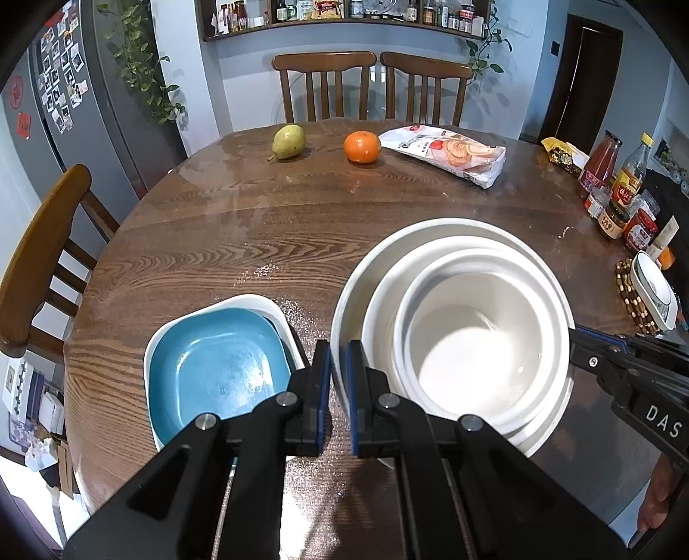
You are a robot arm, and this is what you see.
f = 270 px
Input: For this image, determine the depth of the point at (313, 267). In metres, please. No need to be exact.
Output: Relative to the camera, the point at (313, 267) sits at a depth of 0.28 m.
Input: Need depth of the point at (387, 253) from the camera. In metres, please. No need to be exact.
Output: From the viewpoint of this photo, the point at (387, 253) is 0.13 m away.
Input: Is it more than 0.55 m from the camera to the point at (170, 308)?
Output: No.
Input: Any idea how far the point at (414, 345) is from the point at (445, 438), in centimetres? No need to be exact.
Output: As the crow flies, the point at (414, 345) to the point at (445, 438) is 6 cm.
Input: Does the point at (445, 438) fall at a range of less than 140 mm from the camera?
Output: Yes.
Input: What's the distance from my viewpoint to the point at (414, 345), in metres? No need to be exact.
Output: Seen from the camera, the point at (414, 345) lies at a depth of 0.12 m.
